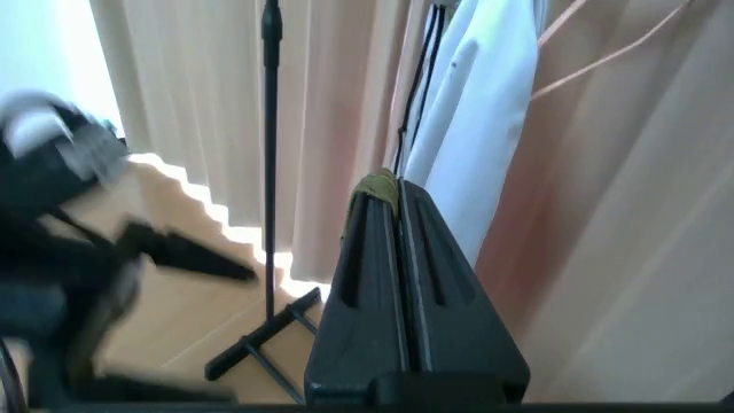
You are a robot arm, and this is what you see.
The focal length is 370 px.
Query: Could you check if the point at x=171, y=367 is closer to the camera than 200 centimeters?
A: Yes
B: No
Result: A
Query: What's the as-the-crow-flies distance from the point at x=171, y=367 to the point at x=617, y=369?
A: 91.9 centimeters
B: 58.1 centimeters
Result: A
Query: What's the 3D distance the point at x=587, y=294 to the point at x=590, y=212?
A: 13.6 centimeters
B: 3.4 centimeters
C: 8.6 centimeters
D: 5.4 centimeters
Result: A
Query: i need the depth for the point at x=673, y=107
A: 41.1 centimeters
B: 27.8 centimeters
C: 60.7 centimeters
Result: A
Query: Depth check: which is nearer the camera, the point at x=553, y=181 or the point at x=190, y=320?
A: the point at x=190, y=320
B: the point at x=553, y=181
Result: B
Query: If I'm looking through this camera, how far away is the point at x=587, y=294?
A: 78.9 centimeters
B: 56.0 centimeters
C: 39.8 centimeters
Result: B
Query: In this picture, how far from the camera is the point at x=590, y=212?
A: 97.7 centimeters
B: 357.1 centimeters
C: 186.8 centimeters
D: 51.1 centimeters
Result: D
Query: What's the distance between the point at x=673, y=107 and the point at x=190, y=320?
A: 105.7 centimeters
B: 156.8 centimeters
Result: A
